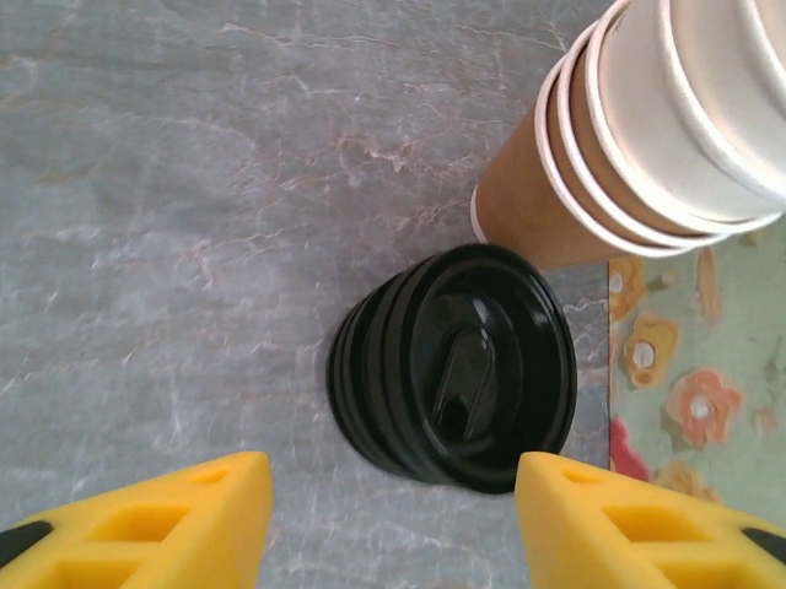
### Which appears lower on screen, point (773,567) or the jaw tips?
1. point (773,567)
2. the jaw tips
1. point (773,567)

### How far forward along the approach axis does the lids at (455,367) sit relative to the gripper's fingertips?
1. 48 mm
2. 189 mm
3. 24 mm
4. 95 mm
4. 95 mm

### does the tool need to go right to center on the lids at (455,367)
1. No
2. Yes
2. Yes

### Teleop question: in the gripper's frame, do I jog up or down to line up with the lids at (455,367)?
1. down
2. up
1. down

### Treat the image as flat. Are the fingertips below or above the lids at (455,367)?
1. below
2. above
1. below

